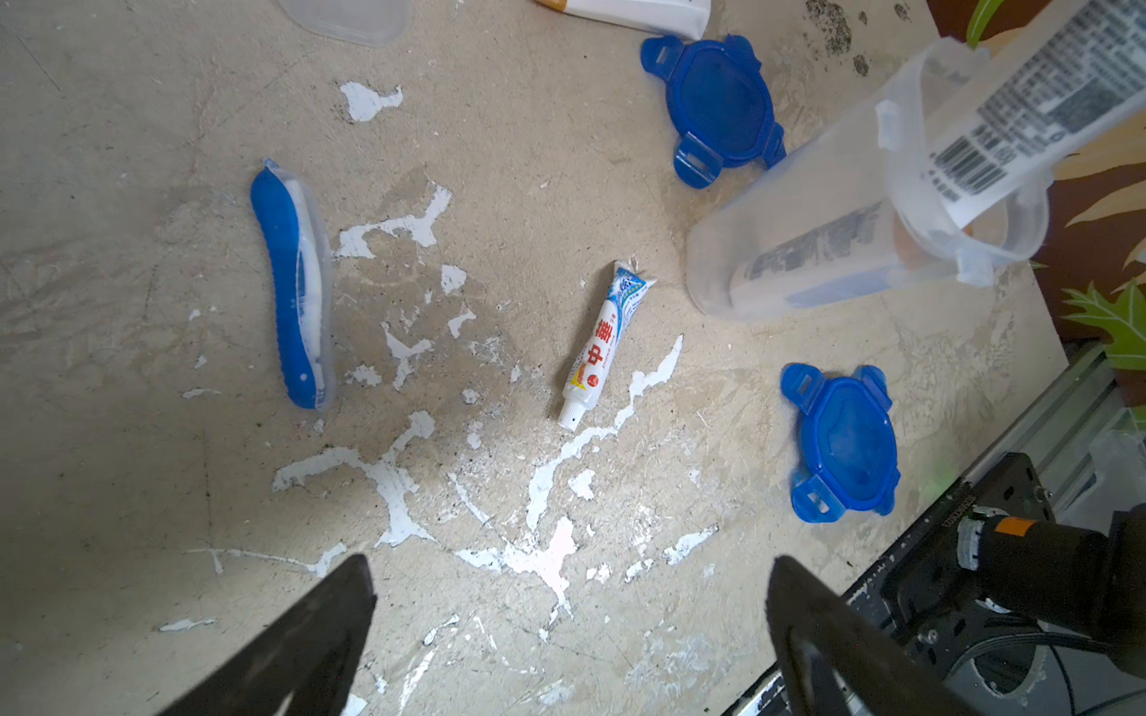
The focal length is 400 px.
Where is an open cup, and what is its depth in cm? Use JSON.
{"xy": [837, 235], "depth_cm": 16.5}
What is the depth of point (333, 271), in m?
0.197
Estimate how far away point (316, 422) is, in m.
0.188
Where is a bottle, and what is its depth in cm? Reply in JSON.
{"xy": [1023, 124], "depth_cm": 12.2}
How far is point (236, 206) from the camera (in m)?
0.188
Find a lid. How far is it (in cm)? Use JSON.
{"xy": [714, 105], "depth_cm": 28.3}
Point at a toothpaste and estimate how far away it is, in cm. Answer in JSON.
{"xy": [605, 346], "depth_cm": 22.0}
